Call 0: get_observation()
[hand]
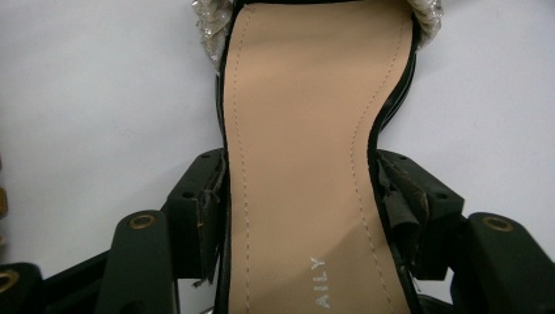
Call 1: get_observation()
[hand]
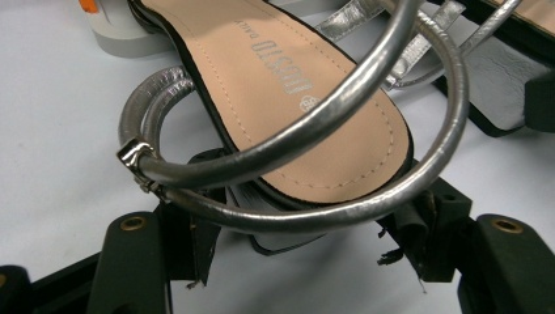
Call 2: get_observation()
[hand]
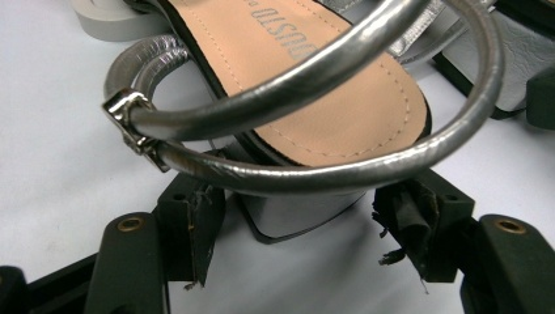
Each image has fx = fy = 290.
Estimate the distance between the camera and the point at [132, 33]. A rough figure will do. 15 centimeters
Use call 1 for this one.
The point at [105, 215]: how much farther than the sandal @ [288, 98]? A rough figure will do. 3 centimeters
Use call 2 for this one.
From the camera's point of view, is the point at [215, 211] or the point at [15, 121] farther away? the point at [15, 121]
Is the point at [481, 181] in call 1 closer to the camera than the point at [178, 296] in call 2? no
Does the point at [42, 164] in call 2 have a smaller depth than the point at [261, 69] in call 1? no
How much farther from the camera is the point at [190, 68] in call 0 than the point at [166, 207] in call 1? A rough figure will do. 7 centimeters
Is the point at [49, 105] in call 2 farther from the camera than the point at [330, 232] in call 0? yes
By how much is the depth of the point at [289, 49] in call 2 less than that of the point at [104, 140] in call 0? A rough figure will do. 5 centimeters
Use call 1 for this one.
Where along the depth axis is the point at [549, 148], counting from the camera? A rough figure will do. 15 centimeters
